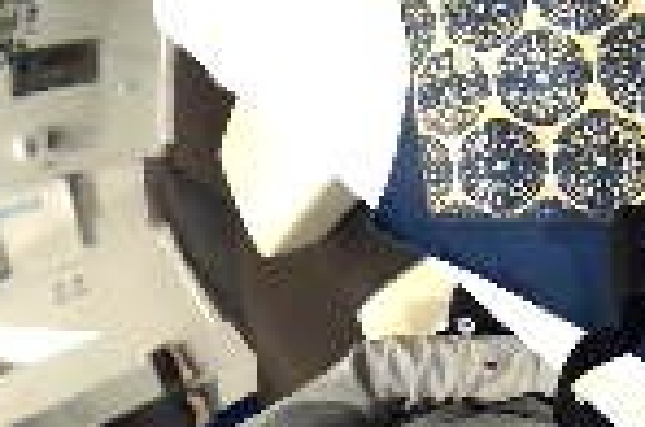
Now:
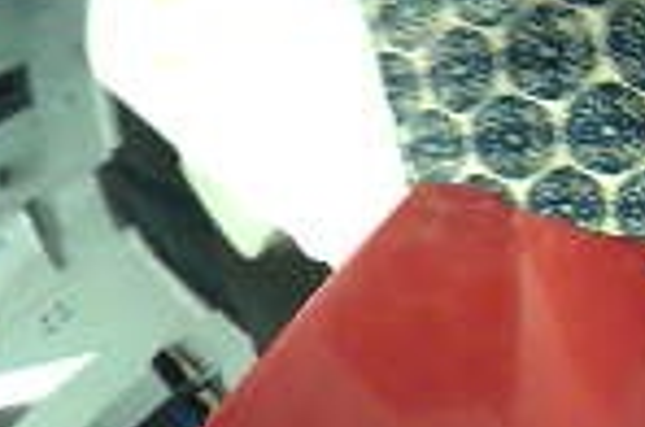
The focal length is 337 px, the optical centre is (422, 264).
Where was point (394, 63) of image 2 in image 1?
out of view
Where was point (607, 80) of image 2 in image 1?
out of view
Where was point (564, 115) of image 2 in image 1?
out of view
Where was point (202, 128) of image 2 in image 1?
[229, 38]
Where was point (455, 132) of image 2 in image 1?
out of view
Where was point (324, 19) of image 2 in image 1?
out of view
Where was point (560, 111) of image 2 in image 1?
out of view
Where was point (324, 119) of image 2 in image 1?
out of view
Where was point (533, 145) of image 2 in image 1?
out of view
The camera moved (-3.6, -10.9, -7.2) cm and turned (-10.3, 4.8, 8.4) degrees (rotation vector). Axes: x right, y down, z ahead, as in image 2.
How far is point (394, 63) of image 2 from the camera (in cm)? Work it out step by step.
In image 1: out of view, so can't triangulate
Estimated depth ≈ 15.9 cm
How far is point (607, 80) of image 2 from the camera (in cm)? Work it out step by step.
In image 1: out of view, so can't triangulate
Estimated depth ≈ 11.5 cm
